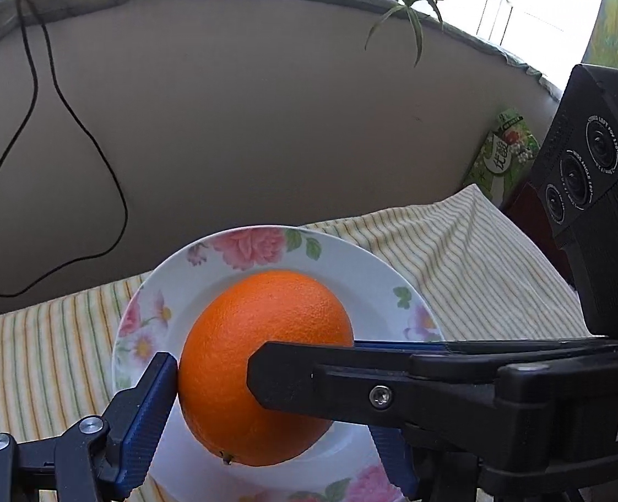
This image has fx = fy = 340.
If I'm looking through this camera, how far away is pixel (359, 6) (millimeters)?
About 338 mm.
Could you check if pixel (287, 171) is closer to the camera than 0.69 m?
Yes.
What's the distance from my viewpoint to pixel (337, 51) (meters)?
About 0.374 m.
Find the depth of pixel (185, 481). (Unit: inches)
About 4.2 in.
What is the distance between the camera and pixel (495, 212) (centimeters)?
About 36.7 cm.
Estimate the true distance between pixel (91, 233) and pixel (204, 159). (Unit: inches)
About 6.7 in.
